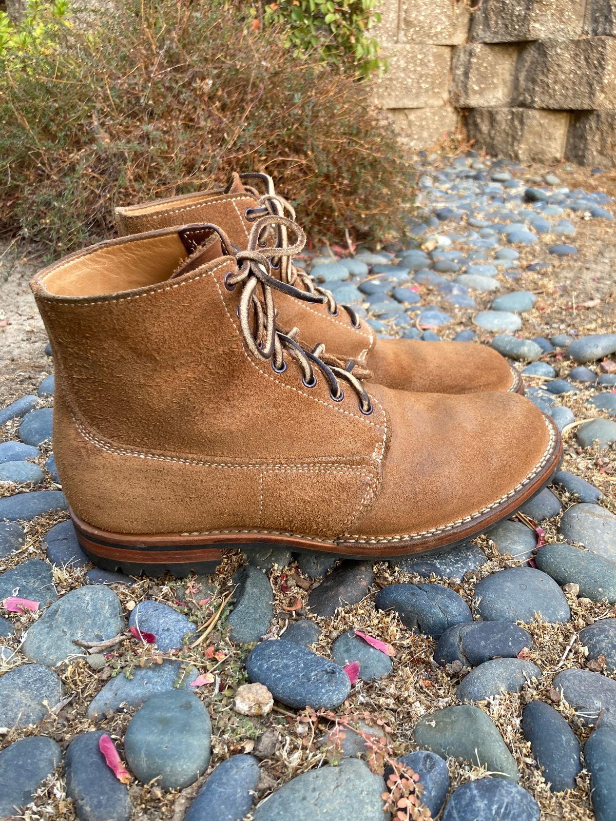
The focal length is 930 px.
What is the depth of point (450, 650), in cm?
52.2
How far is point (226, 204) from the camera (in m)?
0.650
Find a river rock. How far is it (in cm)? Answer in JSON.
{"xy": [466, 739], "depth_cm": 46.9}
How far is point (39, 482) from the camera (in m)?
0.664
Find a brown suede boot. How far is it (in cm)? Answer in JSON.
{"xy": [254, 418], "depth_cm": 53.0}
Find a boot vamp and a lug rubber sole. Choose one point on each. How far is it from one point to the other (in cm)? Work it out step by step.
Boot vamp: at (453, 458), depth ≈ 57.5 cm
Lug rubber sole: at (245, 540), depth ≈ 56.0 cm
Gap across the image ≈ 13.6 cm
Depth gap = 57.5 - 56.0 = 1.5 cm
Distance = sqrt(gap across the image^2 + depth gap^2) = sqrt(13.6^2 + 1.5^2) = 13.7 cm
